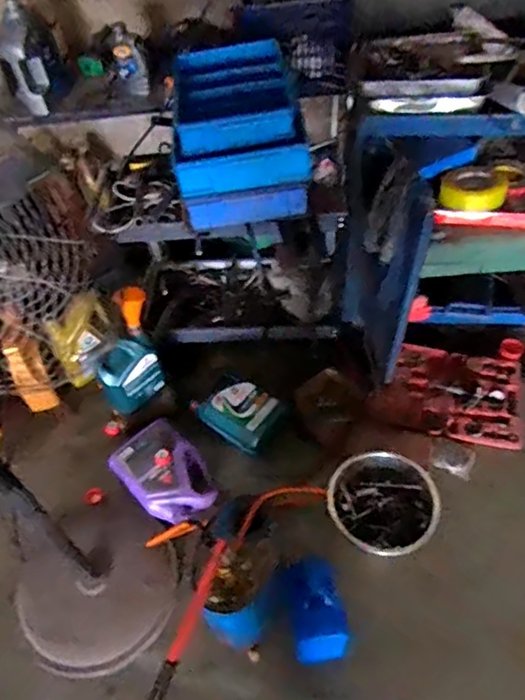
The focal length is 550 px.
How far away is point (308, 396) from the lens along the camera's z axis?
5.456 feet

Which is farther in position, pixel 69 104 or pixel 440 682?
pixel 69 104

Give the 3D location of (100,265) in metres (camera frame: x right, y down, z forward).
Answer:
(-0.466, -0.245, 1.593)

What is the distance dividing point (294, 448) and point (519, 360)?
30.06 inches

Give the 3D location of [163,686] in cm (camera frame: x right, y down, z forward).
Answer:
(-16.5, 56.3, 92.4)

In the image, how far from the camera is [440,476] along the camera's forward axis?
1483 mm

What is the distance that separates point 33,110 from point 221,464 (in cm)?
125.1

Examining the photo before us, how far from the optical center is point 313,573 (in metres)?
1.180

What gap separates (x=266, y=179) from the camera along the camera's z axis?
1283mm

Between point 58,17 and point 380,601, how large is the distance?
194.2cm

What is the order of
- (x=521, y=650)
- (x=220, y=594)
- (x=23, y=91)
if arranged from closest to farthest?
(x=220, y=594), (x=521, y=650), (x=23, y=91)

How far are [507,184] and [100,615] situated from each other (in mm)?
1446

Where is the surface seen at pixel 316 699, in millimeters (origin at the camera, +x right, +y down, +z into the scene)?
(121, 781, 1235)

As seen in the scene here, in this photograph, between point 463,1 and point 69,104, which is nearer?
point 463,1

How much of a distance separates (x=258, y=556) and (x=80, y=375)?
864mm

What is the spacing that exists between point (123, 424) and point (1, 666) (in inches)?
28.46

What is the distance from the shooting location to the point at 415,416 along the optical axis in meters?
1.642

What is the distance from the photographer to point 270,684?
1244mm

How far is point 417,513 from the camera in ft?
4.632

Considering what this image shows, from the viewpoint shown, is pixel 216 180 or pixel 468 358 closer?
pixel 216 180

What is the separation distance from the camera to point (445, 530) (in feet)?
4.508

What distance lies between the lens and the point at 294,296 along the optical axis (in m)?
1.864

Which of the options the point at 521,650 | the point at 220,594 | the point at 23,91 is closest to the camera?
the point at 220,594
